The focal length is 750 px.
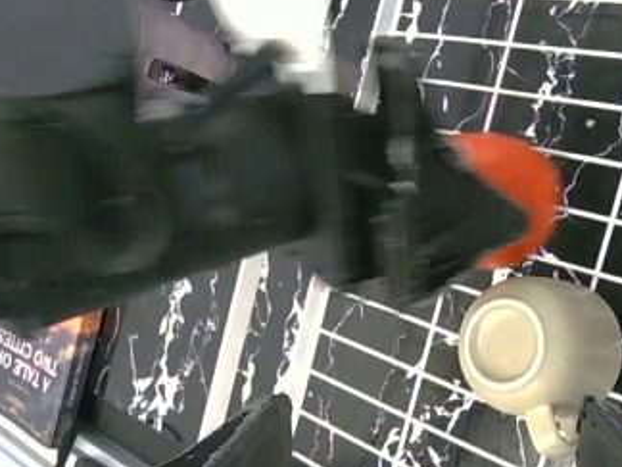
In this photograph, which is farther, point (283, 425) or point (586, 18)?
point (586, 18)

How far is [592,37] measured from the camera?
41.6 centimetres

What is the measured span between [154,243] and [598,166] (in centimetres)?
26.2

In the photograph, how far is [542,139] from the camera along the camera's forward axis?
1.400ft

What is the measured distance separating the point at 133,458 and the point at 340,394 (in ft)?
0.785

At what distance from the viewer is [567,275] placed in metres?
0.400

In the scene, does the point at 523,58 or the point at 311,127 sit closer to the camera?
the point at 311,127

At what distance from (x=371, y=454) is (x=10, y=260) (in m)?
0.306

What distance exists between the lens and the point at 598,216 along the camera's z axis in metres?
0.392

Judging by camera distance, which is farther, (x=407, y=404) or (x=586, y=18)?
(x=407, y=404)

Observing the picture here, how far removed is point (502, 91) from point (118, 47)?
1.016 feet

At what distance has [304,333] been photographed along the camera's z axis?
20.88 inches

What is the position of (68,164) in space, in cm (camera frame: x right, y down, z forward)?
(-5.9, -1.6, 20.1)

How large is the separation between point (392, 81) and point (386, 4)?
218 mm

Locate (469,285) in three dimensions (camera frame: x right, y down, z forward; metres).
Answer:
(0.094, 0.030, 0.438)

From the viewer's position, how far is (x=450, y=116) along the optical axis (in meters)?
0.476

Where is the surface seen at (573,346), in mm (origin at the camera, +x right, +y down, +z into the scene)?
(109, 47, 300)

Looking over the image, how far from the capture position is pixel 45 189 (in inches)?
8.11

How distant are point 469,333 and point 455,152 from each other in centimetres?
8.8

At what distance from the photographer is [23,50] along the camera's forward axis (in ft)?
0.602

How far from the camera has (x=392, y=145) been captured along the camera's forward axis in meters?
0.265

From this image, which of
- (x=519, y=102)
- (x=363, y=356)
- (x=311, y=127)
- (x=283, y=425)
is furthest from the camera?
(x=363, y=356)

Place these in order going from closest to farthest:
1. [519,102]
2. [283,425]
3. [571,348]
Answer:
[283,425] → [571,348] → [519,102]
